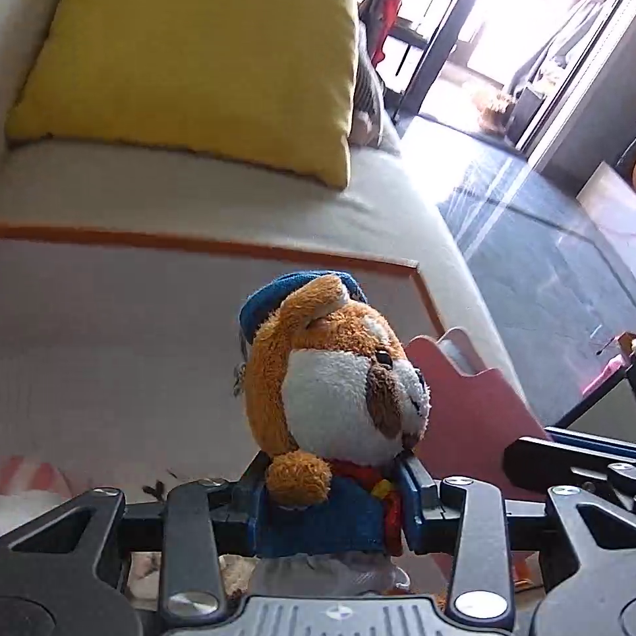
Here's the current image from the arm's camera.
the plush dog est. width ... 50 millimeters
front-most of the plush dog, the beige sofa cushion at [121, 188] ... the plush dog
